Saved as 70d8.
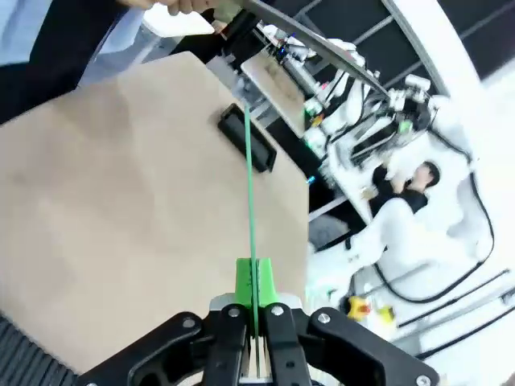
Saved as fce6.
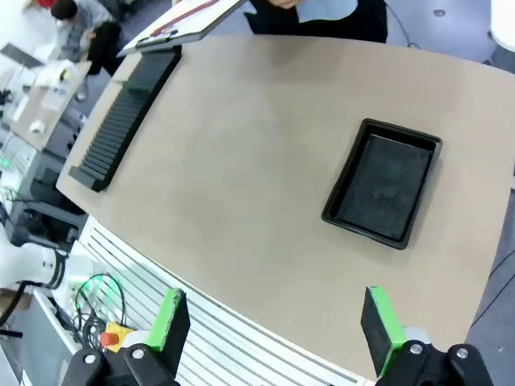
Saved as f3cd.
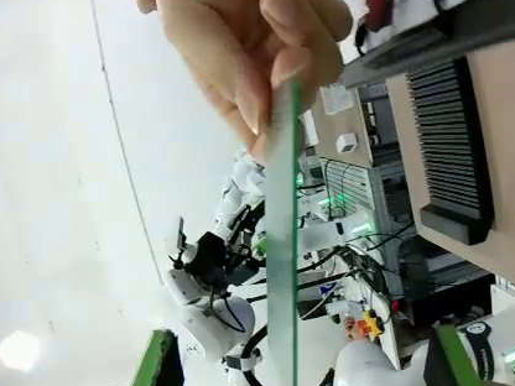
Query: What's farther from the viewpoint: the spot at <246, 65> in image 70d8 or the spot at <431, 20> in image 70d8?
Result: The spot at <431, 20> in image 70d8
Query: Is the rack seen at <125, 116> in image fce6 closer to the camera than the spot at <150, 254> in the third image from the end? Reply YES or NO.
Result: NO
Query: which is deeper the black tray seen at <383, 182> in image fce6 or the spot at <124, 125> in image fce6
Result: The spot at <124, 125> in image fce6
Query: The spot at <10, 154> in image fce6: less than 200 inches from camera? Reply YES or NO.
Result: YES
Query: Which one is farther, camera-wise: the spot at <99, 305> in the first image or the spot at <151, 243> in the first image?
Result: The spot at <151, 243> in the first image
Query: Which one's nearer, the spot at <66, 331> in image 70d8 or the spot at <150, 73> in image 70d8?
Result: The spot at <66, 331> in image 70d8
